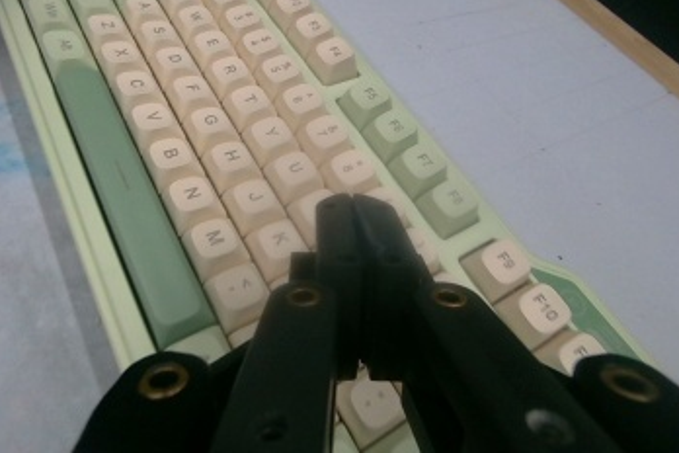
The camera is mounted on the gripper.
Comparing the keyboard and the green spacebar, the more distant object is the keyboard.
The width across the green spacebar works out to 0.7 inches.
